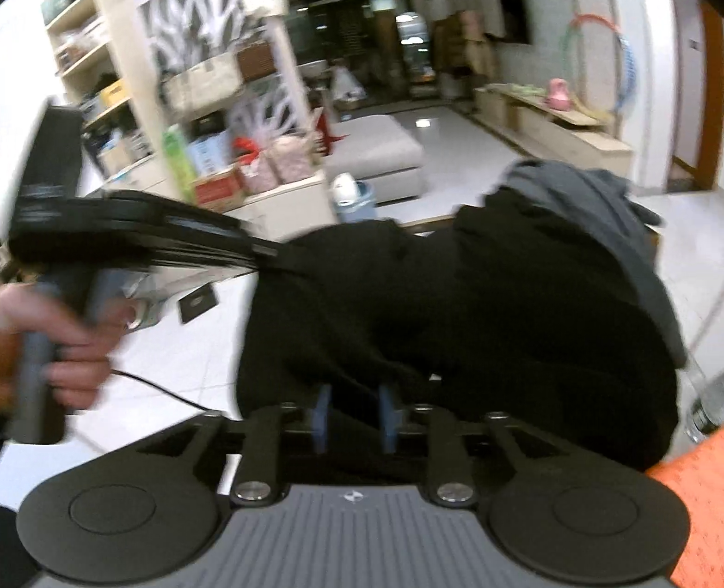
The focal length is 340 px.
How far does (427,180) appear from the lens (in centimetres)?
242.1

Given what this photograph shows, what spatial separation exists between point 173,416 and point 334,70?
2.916 meters

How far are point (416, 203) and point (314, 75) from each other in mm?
1454

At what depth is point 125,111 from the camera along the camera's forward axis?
1.365 meters

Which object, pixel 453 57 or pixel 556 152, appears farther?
pixel 453 57

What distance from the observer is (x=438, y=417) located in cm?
8.7

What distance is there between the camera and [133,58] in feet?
3.961

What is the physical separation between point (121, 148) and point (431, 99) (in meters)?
4.251

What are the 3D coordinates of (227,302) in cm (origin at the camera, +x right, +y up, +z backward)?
(-77.5, -4.7, -186.7)

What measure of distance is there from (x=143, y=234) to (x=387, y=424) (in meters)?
0.112

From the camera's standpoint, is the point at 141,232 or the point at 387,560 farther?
the point at 141,232

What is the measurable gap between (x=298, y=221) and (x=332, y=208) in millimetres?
196

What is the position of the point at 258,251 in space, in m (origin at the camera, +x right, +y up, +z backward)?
(-0.048, 0.020, -0.154)

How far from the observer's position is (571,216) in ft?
0.774

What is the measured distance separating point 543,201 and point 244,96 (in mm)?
1869

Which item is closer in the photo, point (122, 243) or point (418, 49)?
point (122, 243)

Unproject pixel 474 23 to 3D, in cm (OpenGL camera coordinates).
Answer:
(129.7, 308.1, -282.4)

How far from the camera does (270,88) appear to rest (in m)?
1.602

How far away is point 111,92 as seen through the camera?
1239 mm

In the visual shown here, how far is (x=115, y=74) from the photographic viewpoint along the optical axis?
4.164ft

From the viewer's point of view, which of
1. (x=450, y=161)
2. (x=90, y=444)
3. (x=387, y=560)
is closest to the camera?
(x=387, y=560)

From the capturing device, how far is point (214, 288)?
200.0 cm

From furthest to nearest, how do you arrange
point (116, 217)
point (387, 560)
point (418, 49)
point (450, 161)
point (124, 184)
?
point (418, 49) → point (450, 161) → point (124, 184) → point (116, 217) → point (387, 560)
